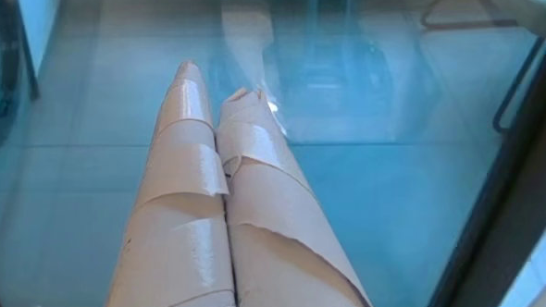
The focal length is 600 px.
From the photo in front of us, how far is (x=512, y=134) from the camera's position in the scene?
89.9 centimetres

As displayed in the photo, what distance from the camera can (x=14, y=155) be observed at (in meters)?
0.82

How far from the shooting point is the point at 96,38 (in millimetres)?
710

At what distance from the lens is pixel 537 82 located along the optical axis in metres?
0.84

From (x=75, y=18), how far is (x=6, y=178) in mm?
305

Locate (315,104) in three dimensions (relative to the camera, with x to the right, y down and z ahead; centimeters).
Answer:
(5.2, -6.4, 82.9)

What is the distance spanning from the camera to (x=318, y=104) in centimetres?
82.7

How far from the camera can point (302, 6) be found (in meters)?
0.72

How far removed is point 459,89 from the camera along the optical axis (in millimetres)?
845

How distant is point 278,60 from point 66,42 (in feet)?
0.87

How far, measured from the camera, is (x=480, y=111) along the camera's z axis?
34.55 inches

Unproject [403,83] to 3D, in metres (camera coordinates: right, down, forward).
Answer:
(0.165, -0.090, 0.826)

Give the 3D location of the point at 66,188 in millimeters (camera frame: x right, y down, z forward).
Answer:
(-316, 54, 881)

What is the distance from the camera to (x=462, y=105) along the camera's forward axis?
0.87m
